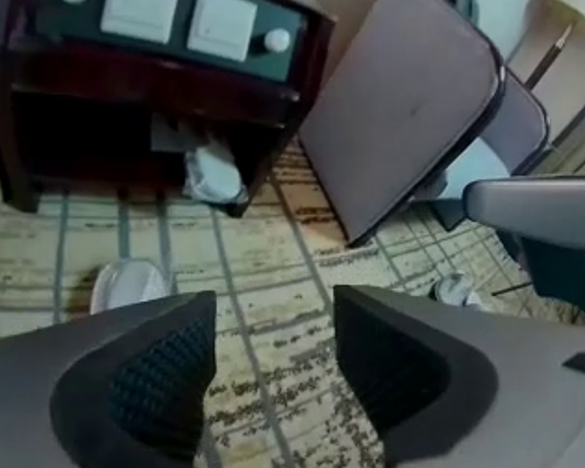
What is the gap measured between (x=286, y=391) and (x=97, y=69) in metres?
0.625

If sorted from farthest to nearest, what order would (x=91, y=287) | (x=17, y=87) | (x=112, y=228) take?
(x=112, y=228) → (x=91, y=287) → (x=17, y=87)

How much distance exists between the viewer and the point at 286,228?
2.541 ft

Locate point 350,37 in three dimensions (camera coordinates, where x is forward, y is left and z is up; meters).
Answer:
(0.894, -0.242, 0.741)

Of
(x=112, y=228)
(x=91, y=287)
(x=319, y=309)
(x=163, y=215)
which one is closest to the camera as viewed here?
(x=91, y=287)

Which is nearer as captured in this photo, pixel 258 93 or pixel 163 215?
pixel 258 93

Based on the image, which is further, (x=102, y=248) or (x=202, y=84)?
(x=102, y=248)

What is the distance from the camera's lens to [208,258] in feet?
2.013

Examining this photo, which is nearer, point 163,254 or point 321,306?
point 163,254

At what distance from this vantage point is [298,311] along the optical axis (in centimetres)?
65.7

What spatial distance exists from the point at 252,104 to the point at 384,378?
0.429 meters

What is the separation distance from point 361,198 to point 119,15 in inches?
28.24

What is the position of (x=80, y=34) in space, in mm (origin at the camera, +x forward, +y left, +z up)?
(227, 262, 225)

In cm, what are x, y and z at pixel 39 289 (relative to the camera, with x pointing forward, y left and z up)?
(40.1, 43.0, -12.7)

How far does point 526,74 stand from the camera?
1.410 metres

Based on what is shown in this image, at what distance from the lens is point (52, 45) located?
0.217 m

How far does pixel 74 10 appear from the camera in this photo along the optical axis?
0.205 metres

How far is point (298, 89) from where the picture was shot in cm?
43.1

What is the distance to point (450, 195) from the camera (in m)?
0.712

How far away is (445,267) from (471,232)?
46.0cm

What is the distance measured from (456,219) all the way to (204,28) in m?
1.241

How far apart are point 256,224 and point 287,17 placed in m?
0.501

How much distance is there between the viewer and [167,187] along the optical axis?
0.517 metres
